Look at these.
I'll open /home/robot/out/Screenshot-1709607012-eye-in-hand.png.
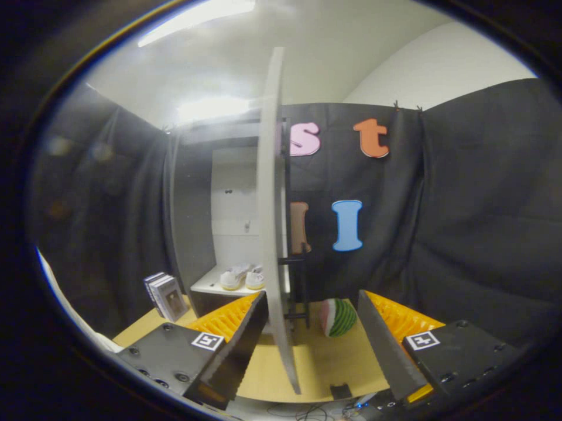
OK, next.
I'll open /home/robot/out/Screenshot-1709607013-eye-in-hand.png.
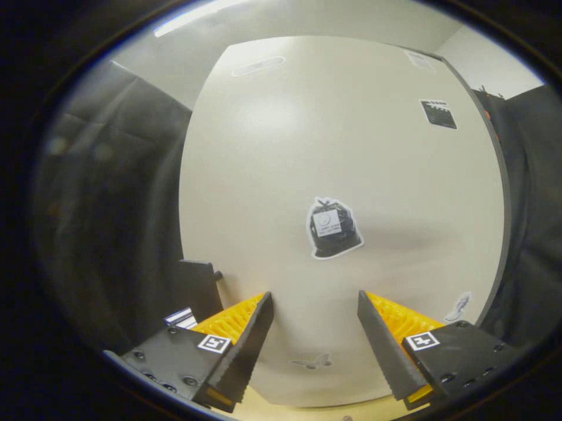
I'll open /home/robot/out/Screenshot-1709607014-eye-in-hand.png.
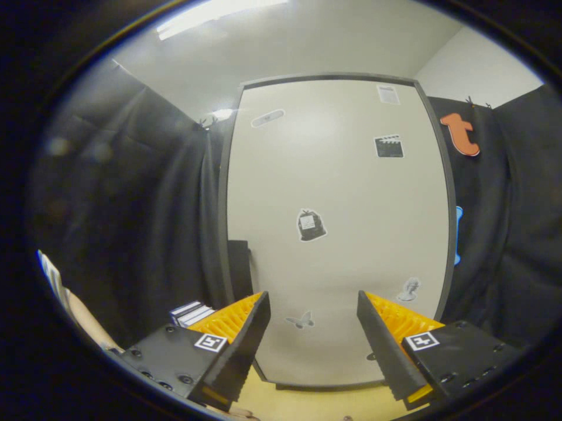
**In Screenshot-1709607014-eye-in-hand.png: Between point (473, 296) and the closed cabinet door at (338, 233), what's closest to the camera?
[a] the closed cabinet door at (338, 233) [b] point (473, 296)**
a

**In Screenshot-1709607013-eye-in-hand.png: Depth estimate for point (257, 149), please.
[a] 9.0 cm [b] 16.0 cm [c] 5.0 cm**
b

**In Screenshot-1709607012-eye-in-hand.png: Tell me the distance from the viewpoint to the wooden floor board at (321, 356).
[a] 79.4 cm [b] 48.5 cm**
b

